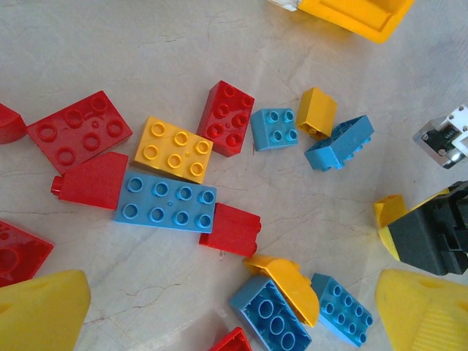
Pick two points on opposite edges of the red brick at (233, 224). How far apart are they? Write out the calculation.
Physical span ~ 3.1 cm
Endpoints: (225, 250), (239, 209)
Apparent span = sqrt((239 - 225)**2 + (250 - 209)**2) = 43 px
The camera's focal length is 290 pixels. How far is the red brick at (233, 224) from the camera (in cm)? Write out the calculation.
Depth = focal length * physical span / apparent span = 290 * 3.1 / 43 = 20.9 cm
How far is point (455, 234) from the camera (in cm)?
22.2
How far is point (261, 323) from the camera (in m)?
0.21
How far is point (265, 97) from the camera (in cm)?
25.5
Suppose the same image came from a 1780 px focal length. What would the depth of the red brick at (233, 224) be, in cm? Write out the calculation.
Depth = focal length * physical span / apparent span = 1780 * 3.1 / 43 = 128.3 cm
